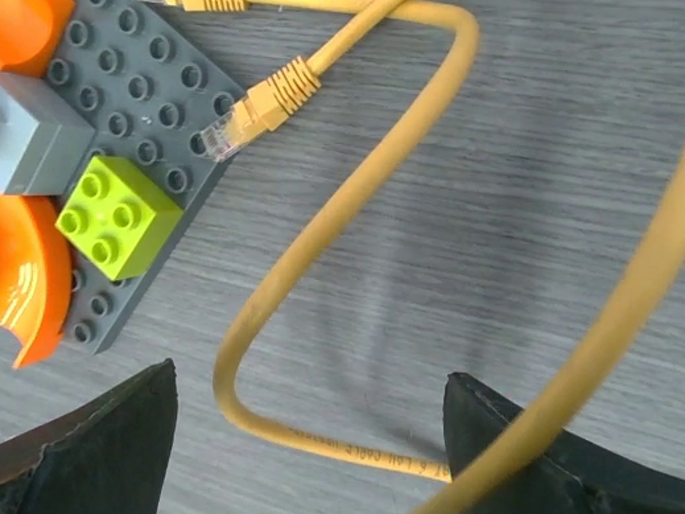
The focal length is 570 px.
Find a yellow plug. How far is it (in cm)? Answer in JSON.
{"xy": [281, 94], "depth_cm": 19.1}
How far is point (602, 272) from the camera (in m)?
0.176
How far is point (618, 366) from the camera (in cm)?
18.0
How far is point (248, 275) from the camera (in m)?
0.219
